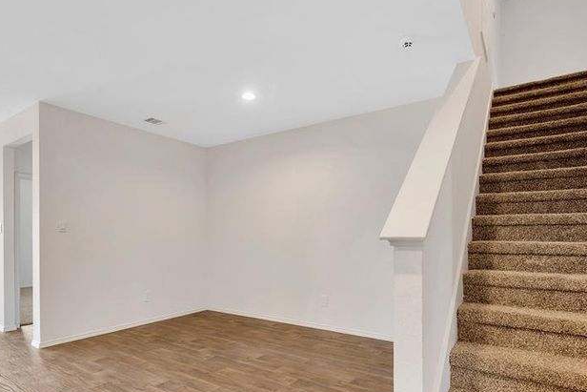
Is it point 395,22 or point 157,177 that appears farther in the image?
point 157,177

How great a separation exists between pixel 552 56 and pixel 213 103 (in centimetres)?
471

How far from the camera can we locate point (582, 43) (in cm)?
519

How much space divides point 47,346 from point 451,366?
378cm

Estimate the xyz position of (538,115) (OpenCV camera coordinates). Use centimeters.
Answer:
(217, -69, 342)

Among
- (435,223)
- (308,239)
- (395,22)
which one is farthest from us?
(308,239)

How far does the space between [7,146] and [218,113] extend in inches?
103

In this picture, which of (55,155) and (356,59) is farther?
(55,155)

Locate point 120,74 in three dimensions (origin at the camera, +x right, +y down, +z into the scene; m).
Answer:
(-1.53, -1.05, 3.16)

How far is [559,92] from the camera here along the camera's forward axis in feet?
12.6

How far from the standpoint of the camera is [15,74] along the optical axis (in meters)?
3.07

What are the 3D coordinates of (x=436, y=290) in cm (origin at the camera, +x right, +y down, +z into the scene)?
(64, 43, 162)

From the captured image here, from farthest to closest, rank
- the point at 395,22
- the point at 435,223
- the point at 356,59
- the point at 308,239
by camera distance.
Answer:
the point at 308,239
the point at 356,59
the point at 395,22
the point at 435,223

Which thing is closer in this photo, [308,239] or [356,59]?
[356,59]

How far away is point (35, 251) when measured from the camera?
3.49 m

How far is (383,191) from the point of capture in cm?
412

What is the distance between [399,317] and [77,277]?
12.2 ft

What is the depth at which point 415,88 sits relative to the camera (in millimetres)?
3662

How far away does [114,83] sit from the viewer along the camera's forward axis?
10.9 ft

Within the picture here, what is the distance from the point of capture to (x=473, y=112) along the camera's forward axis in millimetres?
2753

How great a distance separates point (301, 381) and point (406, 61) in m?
2.73

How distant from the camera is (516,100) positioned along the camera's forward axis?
4.11m

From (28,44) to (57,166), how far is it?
147cm
